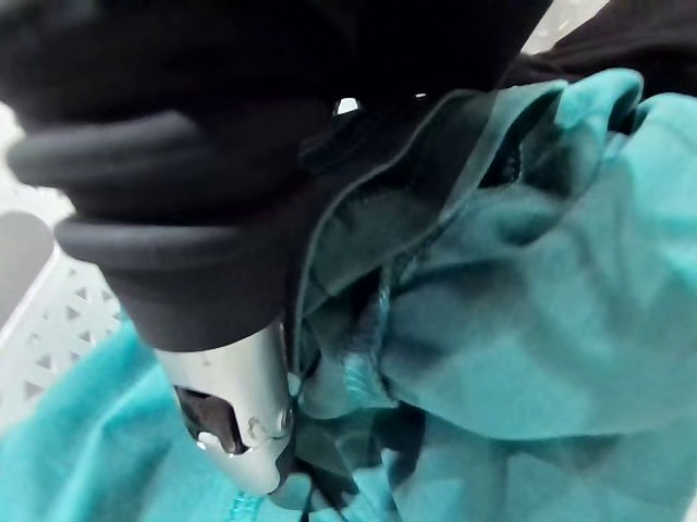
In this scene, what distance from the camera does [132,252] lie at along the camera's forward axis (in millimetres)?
50

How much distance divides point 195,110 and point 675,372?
0.333ft

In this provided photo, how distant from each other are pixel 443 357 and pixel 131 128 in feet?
0.219

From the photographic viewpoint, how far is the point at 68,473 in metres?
0.088

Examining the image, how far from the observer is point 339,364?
0.073m

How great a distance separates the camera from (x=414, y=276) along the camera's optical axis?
0.251ft

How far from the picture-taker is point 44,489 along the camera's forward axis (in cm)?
8.5

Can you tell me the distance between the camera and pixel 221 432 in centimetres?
6.3

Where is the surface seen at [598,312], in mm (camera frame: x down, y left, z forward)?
(8, -55, 70)

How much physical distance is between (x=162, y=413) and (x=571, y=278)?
11.2cm

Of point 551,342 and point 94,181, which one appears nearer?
point 94,181

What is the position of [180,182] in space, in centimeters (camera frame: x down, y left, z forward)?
(-1.3, 2.2, 4.6)

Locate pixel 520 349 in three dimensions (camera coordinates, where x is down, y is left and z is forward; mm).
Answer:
(16, -37, 68)

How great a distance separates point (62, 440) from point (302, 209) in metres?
0.098

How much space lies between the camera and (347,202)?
0.243ft

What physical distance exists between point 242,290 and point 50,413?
7.9cm

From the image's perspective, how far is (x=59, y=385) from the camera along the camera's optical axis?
0.309 feet

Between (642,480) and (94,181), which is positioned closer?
(94,181)

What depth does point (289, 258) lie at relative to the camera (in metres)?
0.064

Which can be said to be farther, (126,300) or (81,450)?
(81,450)
